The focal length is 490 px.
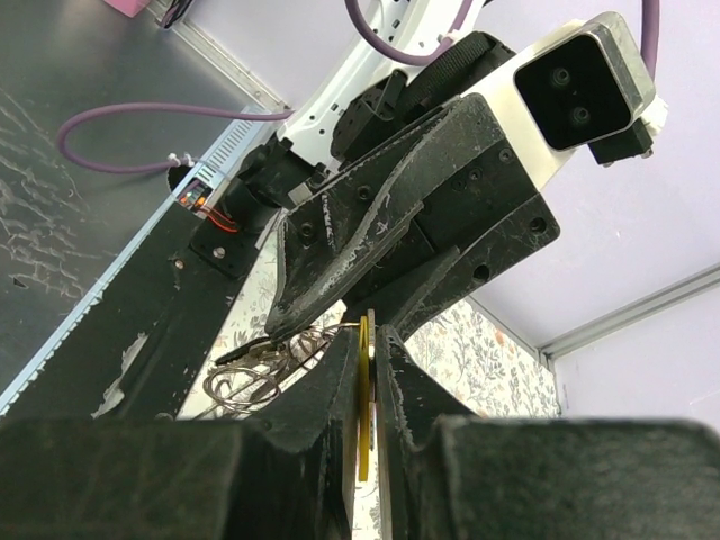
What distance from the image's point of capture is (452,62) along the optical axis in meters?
0.276

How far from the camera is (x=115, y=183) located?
552mm

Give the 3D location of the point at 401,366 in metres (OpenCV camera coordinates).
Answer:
(0.009, 0.021, 0.106)

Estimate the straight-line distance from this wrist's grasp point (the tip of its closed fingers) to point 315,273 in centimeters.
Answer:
3.4

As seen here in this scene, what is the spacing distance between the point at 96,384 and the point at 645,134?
0.451m

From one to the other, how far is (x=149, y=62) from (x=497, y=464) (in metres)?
0.788

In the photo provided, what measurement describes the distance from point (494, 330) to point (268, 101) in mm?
610

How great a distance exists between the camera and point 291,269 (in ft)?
0.603

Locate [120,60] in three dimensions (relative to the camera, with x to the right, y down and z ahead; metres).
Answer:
(-0.321, -0.282, 0.657)

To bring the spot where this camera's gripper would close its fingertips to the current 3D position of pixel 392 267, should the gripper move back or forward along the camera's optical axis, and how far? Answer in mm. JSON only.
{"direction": "forward", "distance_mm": 70}

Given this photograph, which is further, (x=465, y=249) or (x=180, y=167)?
(x=180, y=167)

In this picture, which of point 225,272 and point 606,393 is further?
point 606,393

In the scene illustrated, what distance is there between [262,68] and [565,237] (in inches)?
25.37

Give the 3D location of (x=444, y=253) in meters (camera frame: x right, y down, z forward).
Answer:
(0.035, -0.007, 0.201)

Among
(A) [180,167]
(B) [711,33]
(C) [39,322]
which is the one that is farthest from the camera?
(B) [711,33]

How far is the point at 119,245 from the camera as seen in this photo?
515 millimetres

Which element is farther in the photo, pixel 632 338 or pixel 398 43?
pixel 632 338

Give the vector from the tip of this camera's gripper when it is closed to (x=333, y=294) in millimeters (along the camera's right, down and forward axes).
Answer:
(-11, -12, 11)

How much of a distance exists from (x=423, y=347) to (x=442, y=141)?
63.0cm

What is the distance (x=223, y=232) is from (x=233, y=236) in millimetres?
14

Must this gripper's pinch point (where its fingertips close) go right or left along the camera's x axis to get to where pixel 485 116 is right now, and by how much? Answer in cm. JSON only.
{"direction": "right", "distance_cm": 4.7}

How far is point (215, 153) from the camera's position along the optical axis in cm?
68.6

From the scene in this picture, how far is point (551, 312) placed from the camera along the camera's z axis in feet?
3.535

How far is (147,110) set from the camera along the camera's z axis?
0.643 metres

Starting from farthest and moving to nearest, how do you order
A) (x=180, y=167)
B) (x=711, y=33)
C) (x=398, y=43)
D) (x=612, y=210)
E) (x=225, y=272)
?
(x=612, y=210) > (x=711, y=33) > (x=180, y=167) > (x=225, y=272) > (x=398, y=43)

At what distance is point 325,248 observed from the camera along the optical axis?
0.628ft

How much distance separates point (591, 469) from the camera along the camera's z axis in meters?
0.031
